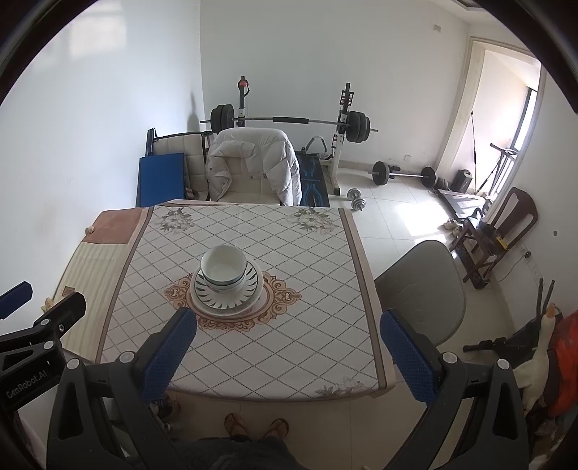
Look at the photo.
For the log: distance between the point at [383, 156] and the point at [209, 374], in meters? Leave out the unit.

2.832

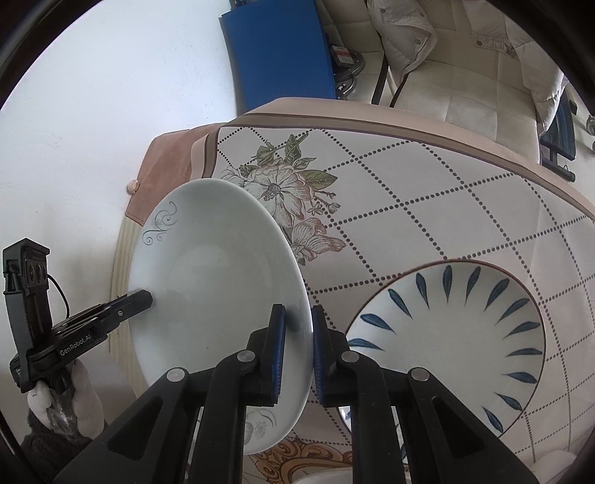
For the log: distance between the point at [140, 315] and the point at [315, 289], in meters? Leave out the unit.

0.181

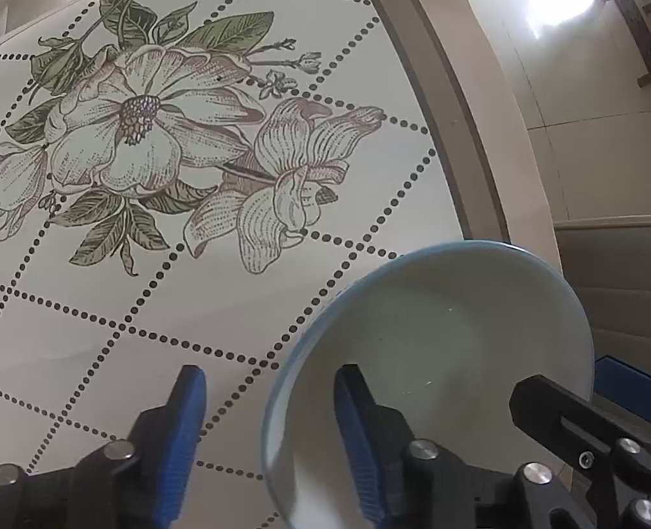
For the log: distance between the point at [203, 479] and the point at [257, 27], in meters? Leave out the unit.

0.209

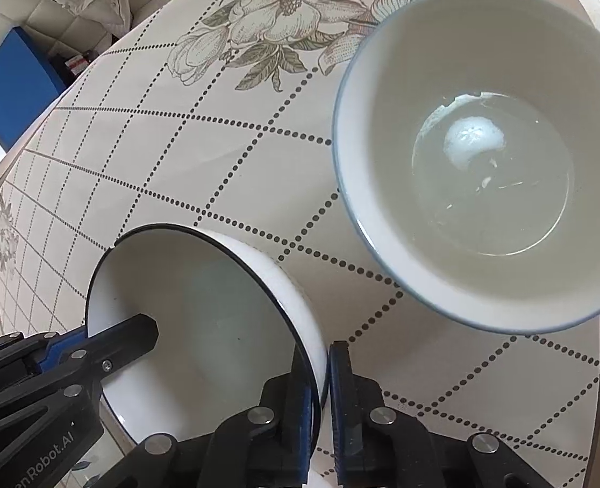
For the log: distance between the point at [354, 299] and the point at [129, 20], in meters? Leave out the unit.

0.895

